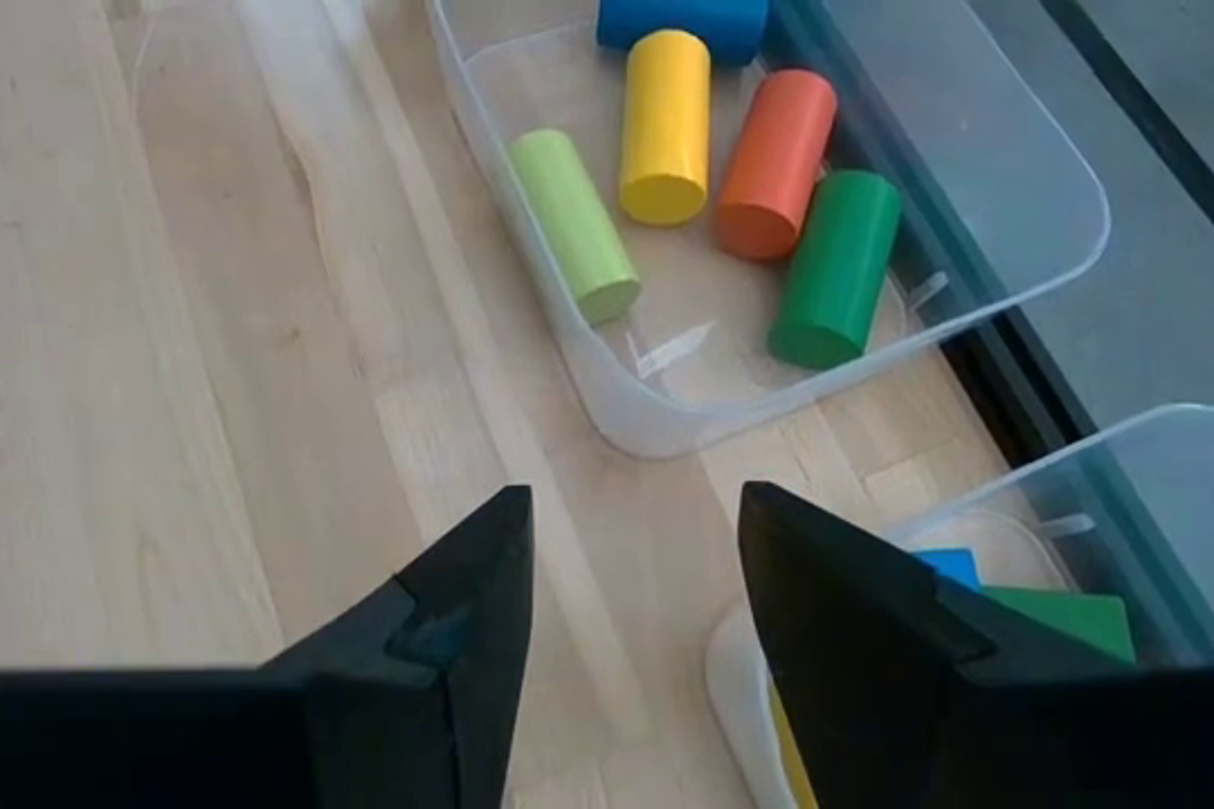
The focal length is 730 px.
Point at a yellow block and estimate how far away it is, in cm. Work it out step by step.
Position in the image: (668, 59)
Opposite edges: (623, 125), (706, 128)
Size in pixels = √((706 − 623)² + (128 − 125)²) = 83 px
Physical size ≈ 2.9 cm
Depth = focal length × physical size ÷ size in pixels = 730 × 2.9 ÷ 83 = 25.5 cm
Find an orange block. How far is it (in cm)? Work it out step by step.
Position in the image: (774, 167)
Opposite edges: (747, 256), (803, 71)
Size in pixels = √((803 − 747)² + (256 − 71)²) = 193 px
Physical size ≈ 6.9 cm
Depth = focal length × physical size ÷ size in pixels = 730 × 6.9 ÷ 193 = 26.1 cm
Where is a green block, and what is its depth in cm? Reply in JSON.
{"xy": [1089, 616], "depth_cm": 21.6}
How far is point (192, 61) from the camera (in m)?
0.283
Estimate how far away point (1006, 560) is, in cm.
23.8
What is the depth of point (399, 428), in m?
0.242
